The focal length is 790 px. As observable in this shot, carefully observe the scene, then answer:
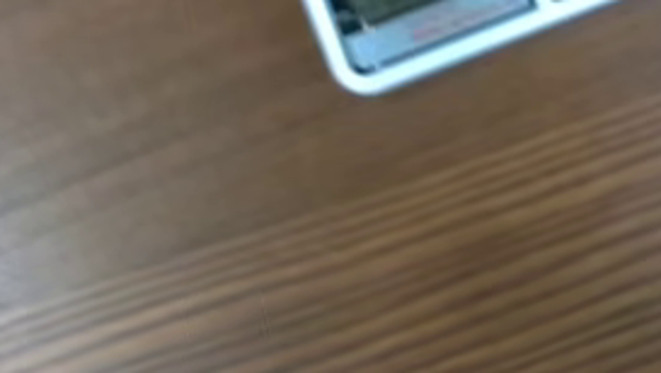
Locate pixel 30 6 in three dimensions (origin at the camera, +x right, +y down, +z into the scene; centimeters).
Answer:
(-11.0, -6.5, 29.2)

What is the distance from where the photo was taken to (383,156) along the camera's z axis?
0.290m

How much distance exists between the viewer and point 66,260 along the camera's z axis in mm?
289

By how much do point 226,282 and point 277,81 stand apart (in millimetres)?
76

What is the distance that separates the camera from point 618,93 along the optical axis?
291 mm

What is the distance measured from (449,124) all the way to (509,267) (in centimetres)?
5.7

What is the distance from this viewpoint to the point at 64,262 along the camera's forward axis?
0.949 ft

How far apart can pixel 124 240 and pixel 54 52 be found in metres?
0.074

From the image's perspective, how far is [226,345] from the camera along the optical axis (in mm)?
289

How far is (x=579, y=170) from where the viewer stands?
29.0 cm

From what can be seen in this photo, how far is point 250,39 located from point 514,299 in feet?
0.447

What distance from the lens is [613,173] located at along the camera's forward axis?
0.953 feet

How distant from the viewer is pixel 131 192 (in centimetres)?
29.0

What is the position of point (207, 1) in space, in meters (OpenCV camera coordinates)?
(-0.045, -0.067, 0.292)

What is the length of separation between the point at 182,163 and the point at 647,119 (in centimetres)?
17.2

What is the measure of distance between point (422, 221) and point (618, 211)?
0.240 ft

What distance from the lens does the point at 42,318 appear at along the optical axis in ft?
0.947

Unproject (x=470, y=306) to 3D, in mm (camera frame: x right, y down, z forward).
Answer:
(52, 45, 289)
